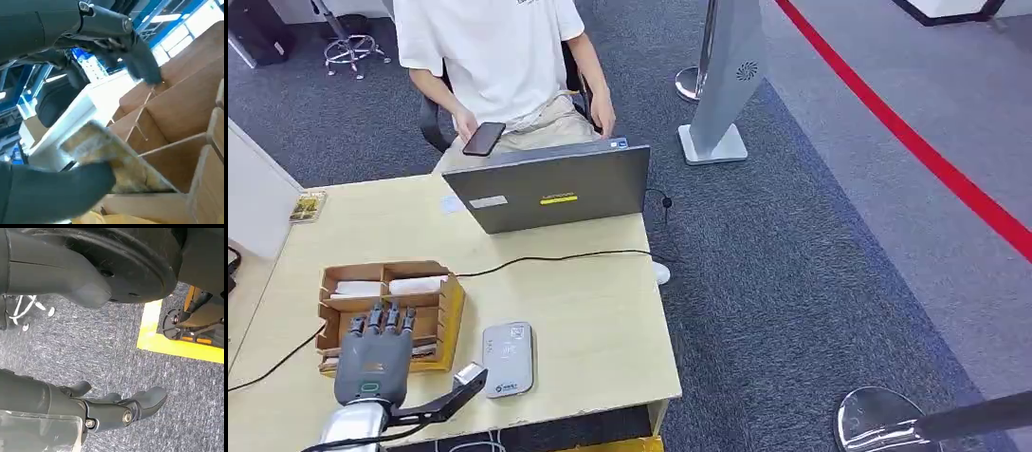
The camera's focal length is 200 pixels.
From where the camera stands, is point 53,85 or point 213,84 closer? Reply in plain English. Point 213,84 is in front.
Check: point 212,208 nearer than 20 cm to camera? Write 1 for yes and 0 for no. 1
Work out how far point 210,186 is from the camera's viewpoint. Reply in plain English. Maybe 9.0 cm.
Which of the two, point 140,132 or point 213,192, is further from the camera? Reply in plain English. Probably point 140,132.
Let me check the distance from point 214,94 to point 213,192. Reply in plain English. Around 9.6 cm, point to point.
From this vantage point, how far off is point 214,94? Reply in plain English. It's roughly 16.3 cm from the lens.
